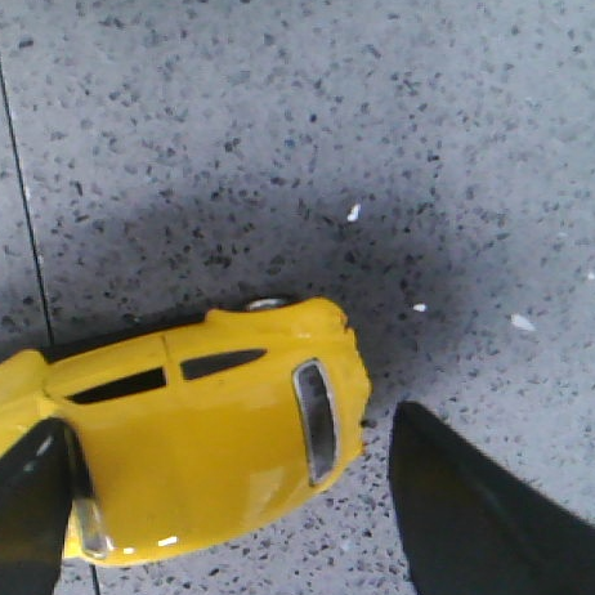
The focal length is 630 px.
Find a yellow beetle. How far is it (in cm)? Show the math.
Location: (217, 423)
Edges: (120, 341), (166, 557)
Apparent size = sqrt((166 - 120)^2 + (557 - 341)^2) = 221 px
True size: about 4.1 cm
Distance = focal length * true size / apparent size = 630 * 4.1 / 221 = 11.7 cm
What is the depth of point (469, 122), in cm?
16.4
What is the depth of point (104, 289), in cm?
15.3
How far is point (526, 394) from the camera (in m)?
0.179
